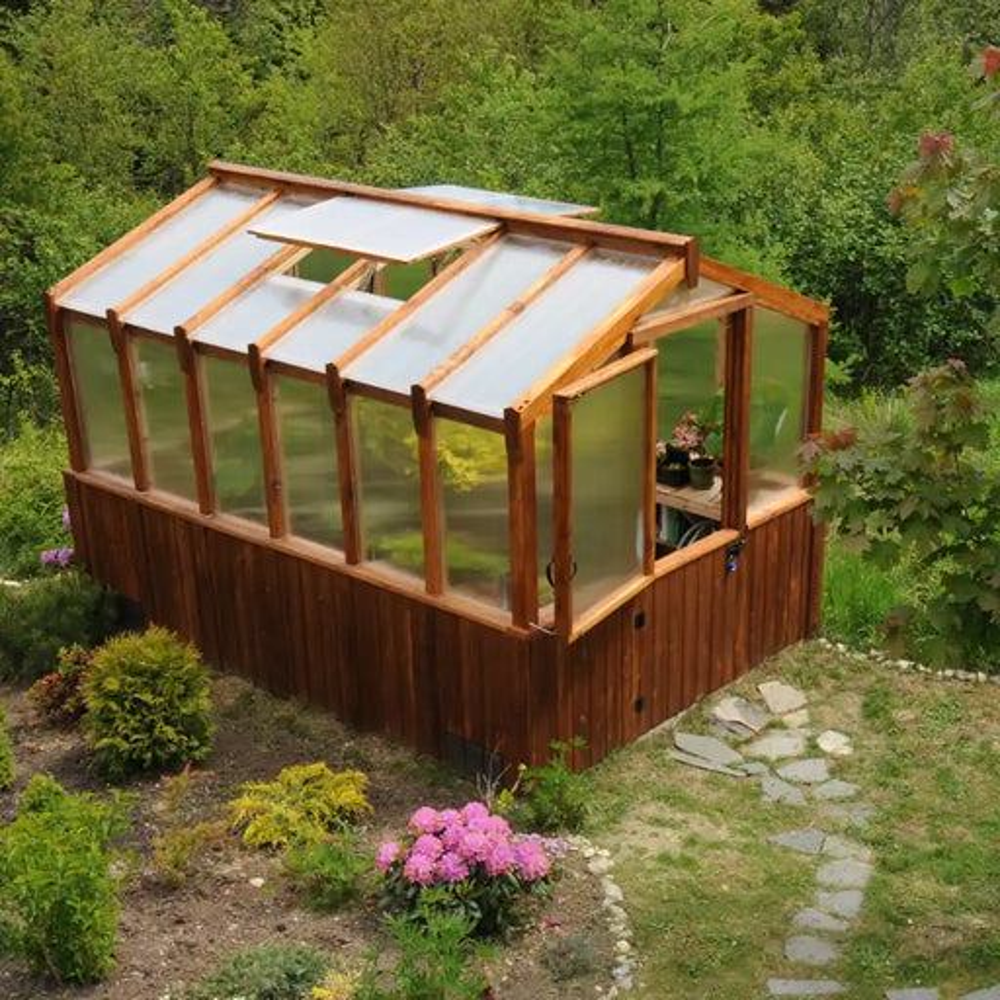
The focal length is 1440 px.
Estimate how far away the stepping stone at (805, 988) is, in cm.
700.8
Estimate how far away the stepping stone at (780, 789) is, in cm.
906.2
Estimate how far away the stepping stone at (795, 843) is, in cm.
850.0
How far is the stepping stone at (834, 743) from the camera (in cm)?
959.4
